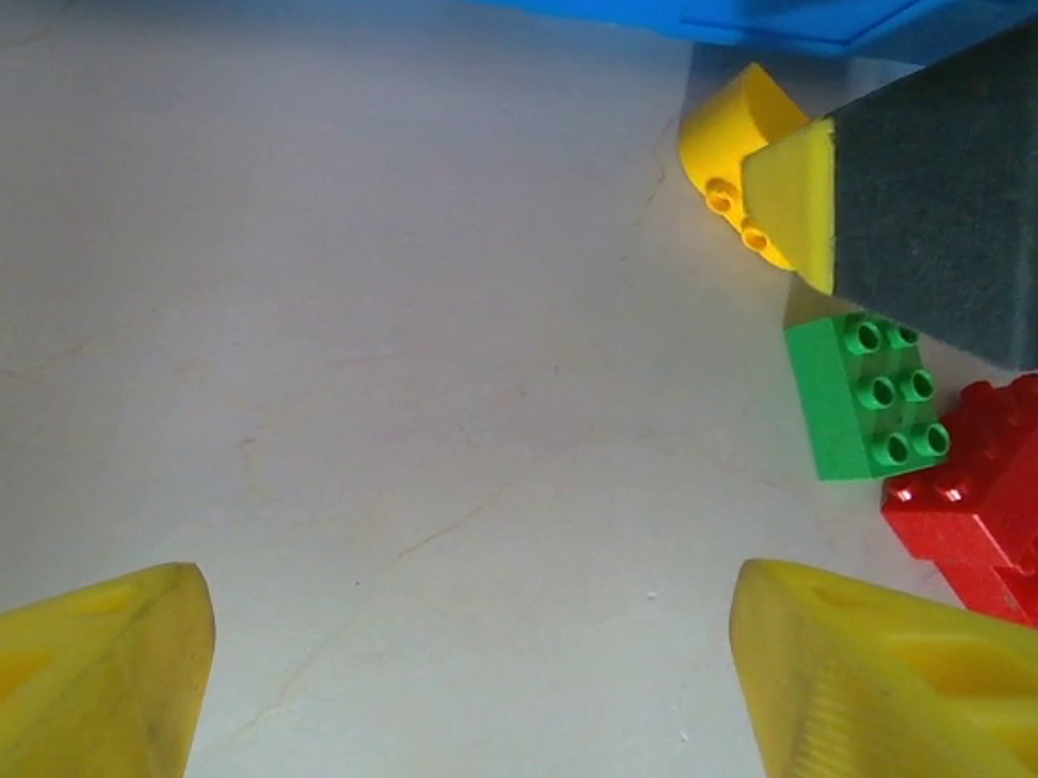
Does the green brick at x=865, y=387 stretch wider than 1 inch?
yes
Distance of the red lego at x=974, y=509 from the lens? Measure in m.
about 0.201 meters
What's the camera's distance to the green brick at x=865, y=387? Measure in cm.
about 20.9 centimeters
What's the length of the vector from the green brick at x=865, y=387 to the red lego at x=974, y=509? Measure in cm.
about 4.3 centimeters
